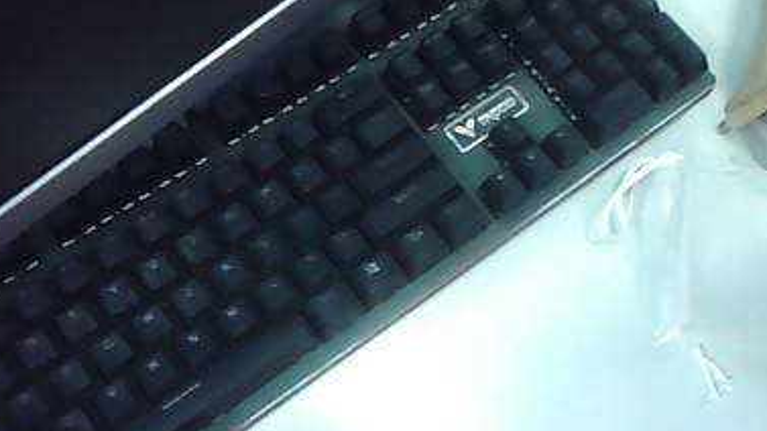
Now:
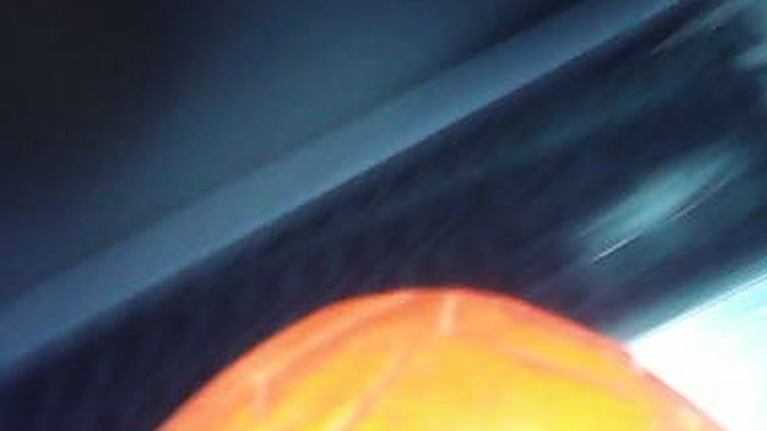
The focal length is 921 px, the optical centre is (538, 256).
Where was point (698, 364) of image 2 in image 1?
[598, 242]
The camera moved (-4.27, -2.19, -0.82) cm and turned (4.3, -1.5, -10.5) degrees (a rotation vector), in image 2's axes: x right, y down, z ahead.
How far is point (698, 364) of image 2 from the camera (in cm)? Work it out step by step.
Match in image 1: (598, 242)
Lens distortion: small
With the camera's turn undone = (598, 242) rotated by (-4.3, 1.5, 10.5) degrees = (618, 324)
Parallax in x = 618 - 698 = -80 px
Pixels from centre = 618 - 538 = 80 px
Depth = (focal length · move right - pixels from centre · move ahead) / parallax = (921 · (-4.27) - 80 · (-0.82)) / (-80) = (-3932.67 - (-65.6)) / (-80) = -3867.07 / (-80) = 48.3 cm
